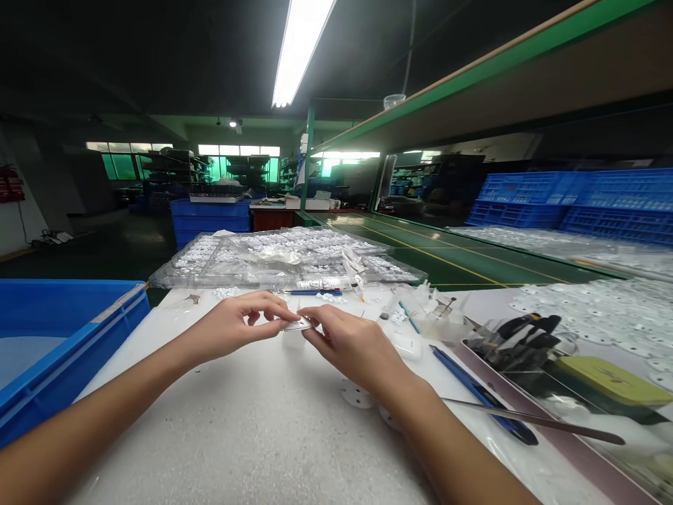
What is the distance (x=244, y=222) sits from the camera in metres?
1.854

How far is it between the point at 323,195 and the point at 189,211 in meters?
1.224

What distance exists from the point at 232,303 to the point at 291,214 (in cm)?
201.0

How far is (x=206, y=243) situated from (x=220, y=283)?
1.033ft

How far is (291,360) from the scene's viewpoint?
12.15 inches

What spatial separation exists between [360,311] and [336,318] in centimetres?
23.3

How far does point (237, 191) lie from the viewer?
63.11 inches

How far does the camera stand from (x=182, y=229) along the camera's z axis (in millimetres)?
1667

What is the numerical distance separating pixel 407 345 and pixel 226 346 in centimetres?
27.4

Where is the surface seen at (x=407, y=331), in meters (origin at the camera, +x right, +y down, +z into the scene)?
(0.111, 0.178, 0.435)

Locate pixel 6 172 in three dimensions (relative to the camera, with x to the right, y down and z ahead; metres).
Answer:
(-2.850, -0.952, 1.122)

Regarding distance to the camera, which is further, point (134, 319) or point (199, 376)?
point (134, 319)

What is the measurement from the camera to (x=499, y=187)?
5.975 ft

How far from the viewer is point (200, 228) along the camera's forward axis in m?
1.716

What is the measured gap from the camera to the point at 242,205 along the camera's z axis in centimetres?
172.8

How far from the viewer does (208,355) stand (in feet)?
0.595

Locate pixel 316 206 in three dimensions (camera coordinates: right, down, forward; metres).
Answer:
(-0.186, -0.552, 1.999)

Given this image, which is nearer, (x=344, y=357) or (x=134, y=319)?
(x=344, y=357)

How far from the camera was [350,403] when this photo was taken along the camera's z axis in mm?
273

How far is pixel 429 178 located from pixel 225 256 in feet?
24.869
